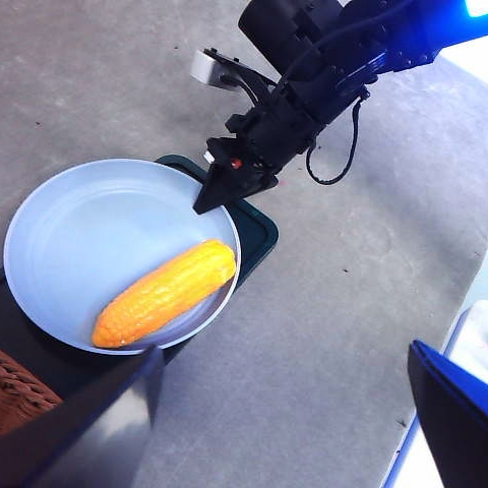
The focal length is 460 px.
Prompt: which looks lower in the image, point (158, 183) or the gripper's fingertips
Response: the gripper's fingertips

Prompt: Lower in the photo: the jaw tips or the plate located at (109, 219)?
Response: the jaw tips

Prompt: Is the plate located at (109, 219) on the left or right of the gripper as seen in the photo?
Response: left

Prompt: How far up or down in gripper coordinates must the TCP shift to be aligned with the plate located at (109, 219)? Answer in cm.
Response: 6.8 down

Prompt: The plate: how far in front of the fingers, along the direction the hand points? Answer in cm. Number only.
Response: 34.1

